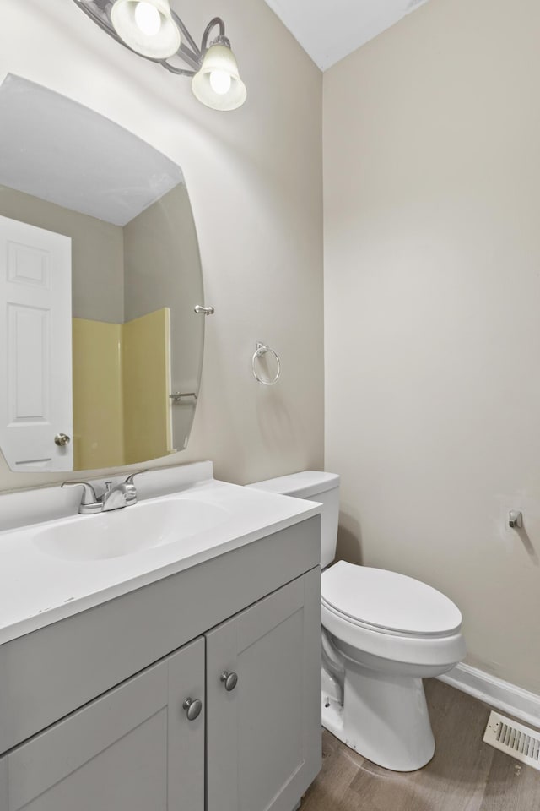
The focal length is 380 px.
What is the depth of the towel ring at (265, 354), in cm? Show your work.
Endpoints: (265, 344), (265, 385)
True size ≈ 16.1 cm
Apparent size = 385 - 344 = 41 px
Distance from the camera = focal length * true size / apparent size = 380 * 16.1 / 41 = 149.2 cm
